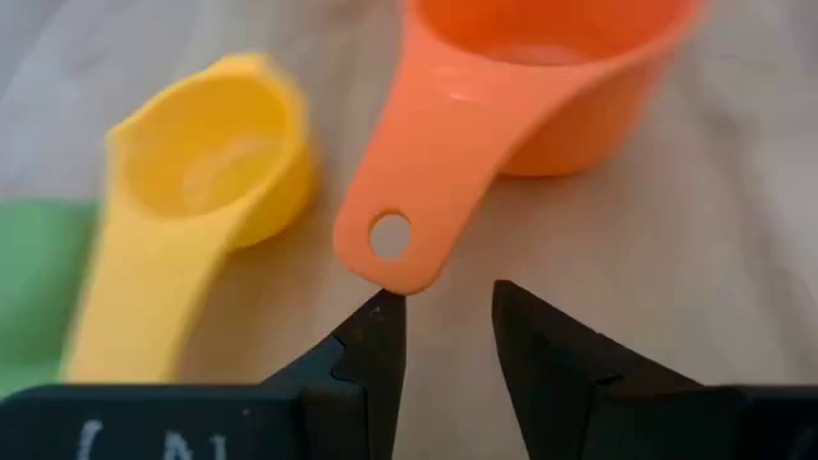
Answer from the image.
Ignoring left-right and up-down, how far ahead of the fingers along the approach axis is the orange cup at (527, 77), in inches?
0.4 inches.
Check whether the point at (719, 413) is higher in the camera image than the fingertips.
No.
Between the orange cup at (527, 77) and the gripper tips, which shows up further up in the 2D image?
The orange cup at (527, 77).
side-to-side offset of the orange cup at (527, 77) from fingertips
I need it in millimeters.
Right 17 millimeters.
